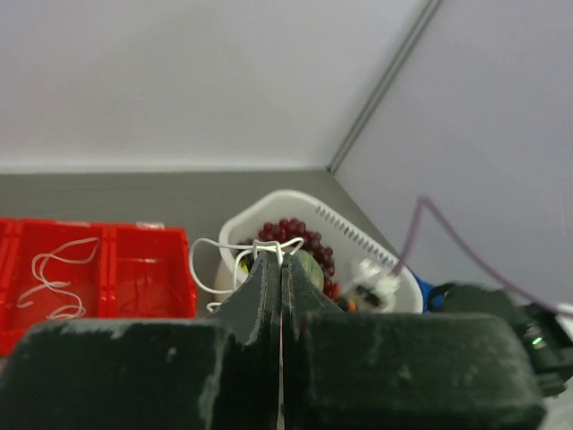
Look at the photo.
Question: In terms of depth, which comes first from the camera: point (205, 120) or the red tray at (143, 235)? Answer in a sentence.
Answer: The red tray at (143, 235) is closer to the camera.

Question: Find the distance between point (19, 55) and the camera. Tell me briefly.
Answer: 54.7 centimeters, roughly.

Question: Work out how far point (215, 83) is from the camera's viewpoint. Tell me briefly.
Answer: Somewhere near 75.5 centimeters.

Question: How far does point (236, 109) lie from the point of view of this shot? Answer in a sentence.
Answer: The depth is 83.3 centimeters.

